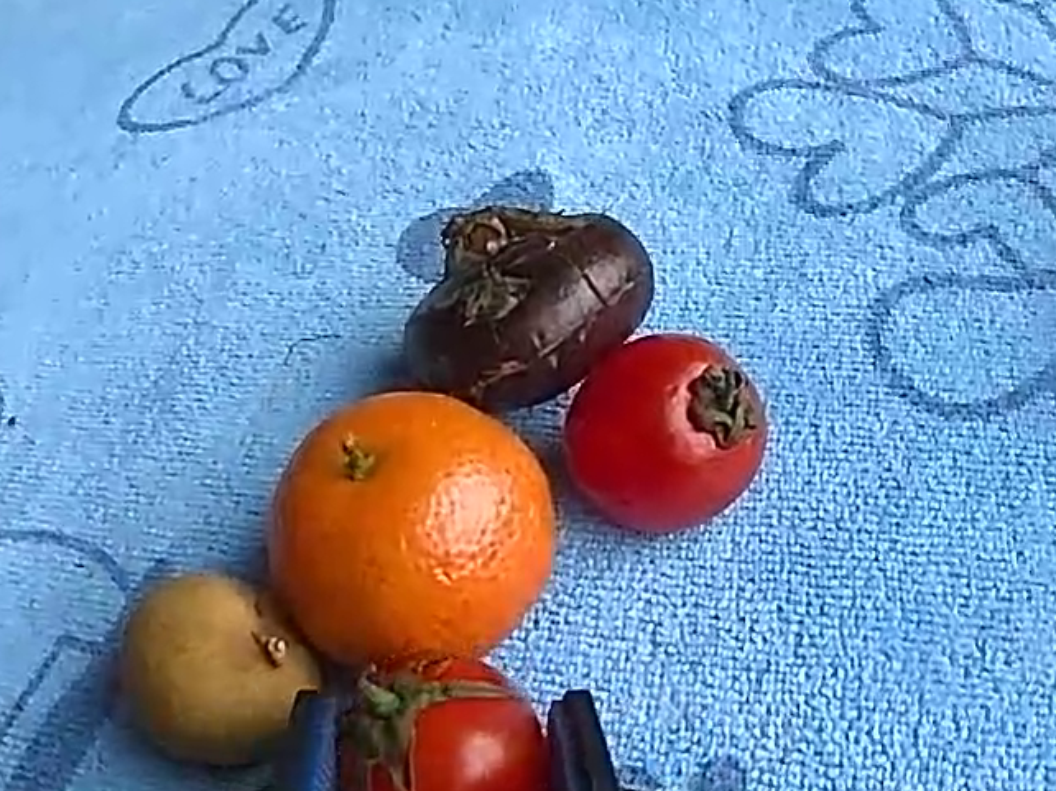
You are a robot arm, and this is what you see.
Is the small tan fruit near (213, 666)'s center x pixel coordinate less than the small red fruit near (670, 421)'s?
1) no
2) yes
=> 2
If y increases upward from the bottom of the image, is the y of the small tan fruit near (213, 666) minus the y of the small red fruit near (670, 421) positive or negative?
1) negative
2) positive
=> 1
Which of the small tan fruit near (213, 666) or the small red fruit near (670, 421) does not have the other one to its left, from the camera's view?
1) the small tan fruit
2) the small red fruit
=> 1
